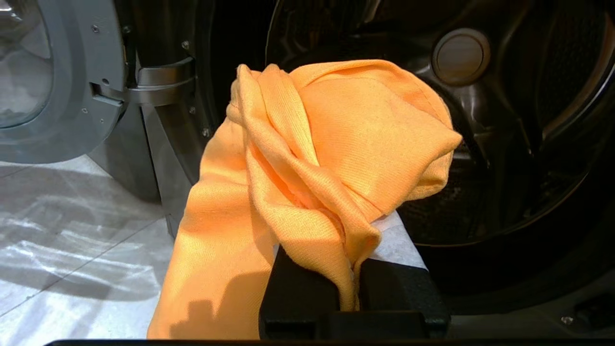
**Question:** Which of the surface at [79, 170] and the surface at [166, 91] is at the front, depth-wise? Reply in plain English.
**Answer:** The surface at [166, 91] is in front.

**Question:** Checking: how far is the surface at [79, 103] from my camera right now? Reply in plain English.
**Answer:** Looks like 15.0 inches.

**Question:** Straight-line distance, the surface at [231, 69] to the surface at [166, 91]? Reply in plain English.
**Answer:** About 3.5 inches.

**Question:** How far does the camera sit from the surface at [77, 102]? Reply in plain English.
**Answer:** It's roughly 14.9 inches from the lens.

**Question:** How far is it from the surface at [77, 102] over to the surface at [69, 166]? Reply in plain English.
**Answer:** It's about 23.7 inches.

